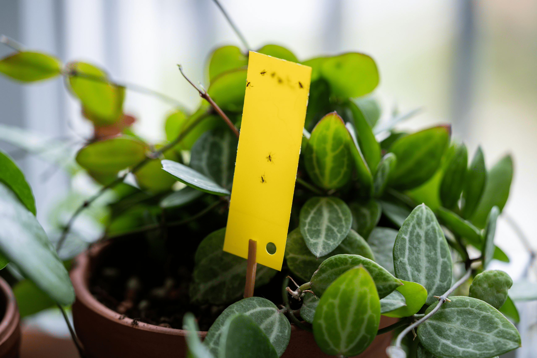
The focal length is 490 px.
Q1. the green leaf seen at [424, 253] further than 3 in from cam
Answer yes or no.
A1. Yes

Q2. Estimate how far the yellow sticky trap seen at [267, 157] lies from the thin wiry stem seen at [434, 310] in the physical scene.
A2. My estimate is 3.0 in.

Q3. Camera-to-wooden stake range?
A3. Depth: 7.0 in.

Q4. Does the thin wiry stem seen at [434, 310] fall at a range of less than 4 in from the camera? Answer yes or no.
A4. No

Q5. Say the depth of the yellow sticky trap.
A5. The camera is 6.8 in from the yellow sticky trap.

